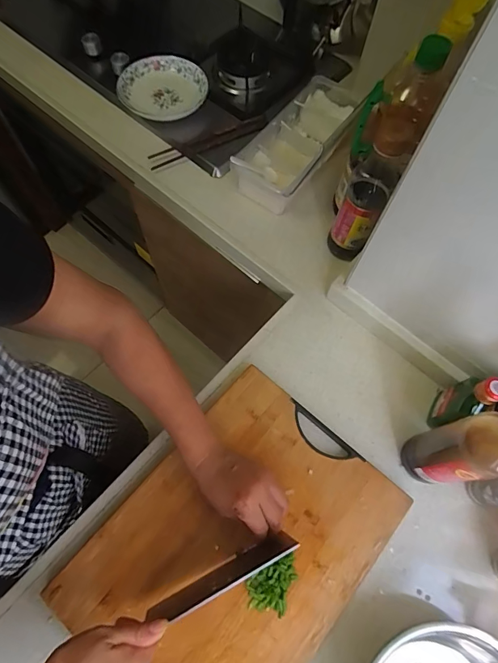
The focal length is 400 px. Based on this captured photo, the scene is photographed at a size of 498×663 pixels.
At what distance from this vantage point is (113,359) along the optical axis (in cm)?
45.2

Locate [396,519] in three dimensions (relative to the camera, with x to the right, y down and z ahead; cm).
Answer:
(18.7, 24.0, 50.9)

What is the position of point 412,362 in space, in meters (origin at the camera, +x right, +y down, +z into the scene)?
(0.249, 0.047, 0.608)

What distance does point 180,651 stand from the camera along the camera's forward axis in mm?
447

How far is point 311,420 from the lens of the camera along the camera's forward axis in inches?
22.18

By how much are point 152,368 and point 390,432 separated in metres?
0.35

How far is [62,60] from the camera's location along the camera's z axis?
891 mm

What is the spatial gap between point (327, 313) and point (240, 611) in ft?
1.39

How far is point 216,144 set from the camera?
77.3cm

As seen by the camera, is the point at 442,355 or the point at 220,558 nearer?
the point at 220,558

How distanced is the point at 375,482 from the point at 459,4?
2.147 ft

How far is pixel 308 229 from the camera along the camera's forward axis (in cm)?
70.8

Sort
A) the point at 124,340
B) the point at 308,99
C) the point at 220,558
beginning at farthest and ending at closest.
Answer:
the point at 308,99, the point at 220,558, the point at 124,340

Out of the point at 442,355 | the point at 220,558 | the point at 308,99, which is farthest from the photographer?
the point at 308,99

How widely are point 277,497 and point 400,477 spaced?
7.68 inches

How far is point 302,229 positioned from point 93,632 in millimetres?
620

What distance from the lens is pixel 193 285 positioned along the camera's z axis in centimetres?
104.4

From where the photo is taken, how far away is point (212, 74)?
2.832ft

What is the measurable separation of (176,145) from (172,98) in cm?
11.9

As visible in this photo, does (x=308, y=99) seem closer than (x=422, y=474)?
No

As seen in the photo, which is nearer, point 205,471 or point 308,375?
point 205,471

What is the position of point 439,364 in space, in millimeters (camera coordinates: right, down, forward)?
(277, 48, 580)

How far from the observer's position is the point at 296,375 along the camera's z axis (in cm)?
59.9
